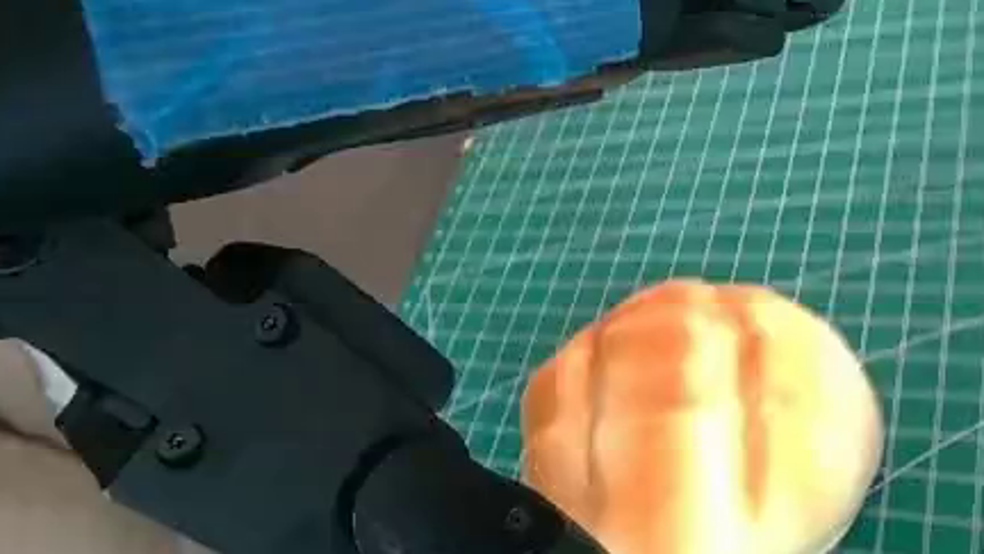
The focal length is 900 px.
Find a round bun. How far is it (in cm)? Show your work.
Position in the image: (700, 441)
Edge pixels: (597, 320), (825, 553)
Span in pixels = sqrt((825 - 597)^2 + (553 - 320)^2) = 326 px
Real span ≈ 6.9 cm
Depth = focal length * real span / span in pixels = 900 * 6.9 / 326 = 19.0 cm
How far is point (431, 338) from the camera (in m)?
0.29
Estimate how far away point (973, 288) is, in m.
0.22
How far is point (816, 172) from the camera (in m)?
0.27
